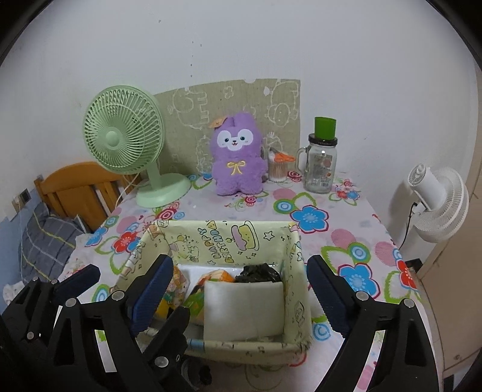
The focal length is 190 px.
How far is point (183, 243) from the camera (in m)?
0.25
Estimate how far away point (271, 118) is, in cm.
48.0
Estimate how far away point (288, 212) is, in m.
0.39
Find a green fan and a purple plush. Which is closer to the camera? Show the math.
Green fan: at (123, 121), depth ~ 28.7 cm
Purple plush: at (240, 168), depth ~ 43.3 cm
Depths: 28.7 < 43.3
Closer to the camera: green fan
